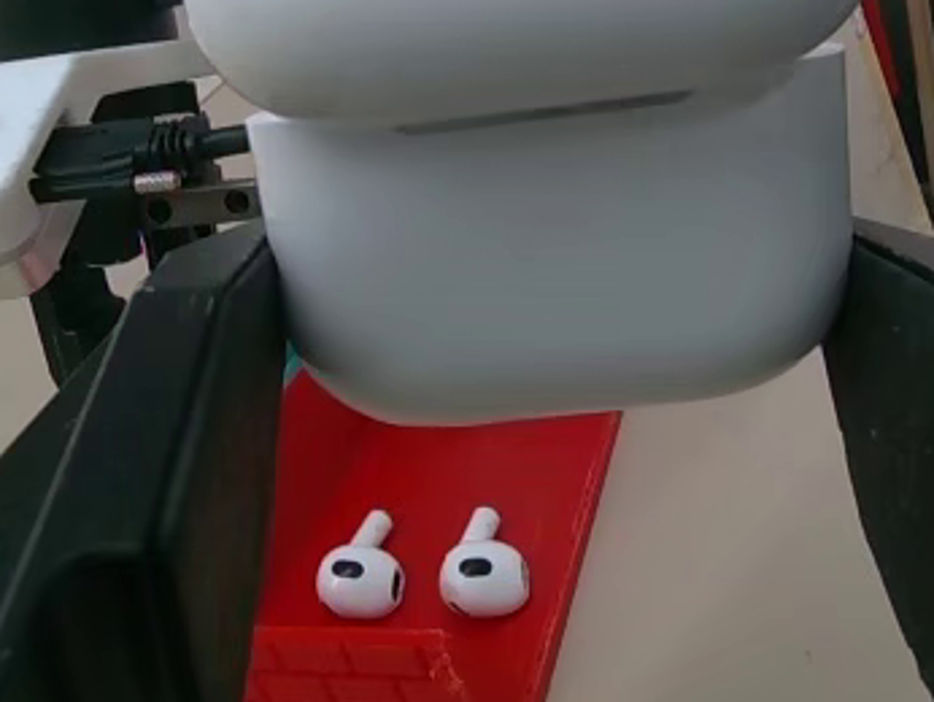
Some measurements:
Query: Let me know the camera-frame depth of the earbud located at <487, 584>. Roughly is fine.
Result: ~21 cm
